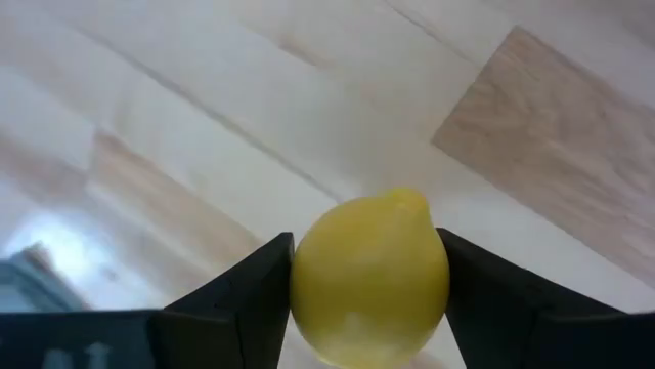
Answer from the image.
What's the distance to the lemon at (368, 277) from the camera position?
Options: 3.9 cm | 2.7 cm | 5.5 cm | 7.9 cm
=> 7.9 cm
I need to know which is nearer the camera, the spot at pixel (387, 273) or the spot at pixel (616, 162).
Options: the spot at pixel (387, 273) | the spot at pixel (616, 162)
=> the spot at pixel (387, 273)
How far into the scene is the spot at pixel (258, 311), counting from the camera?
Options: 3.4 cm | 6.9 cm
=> 6.9 cm
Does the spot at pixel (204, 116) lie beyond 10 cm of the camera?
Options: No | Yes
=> Yes
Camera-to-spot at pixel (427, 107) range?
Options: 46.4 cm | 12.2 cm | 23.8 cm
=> 12.2 cm
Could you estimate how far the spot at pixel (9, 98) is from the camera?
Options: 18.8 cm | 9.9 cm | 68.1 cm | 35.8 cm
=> 18.8 cm
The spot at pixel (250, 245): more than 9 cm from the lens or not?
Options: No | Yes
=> Yes
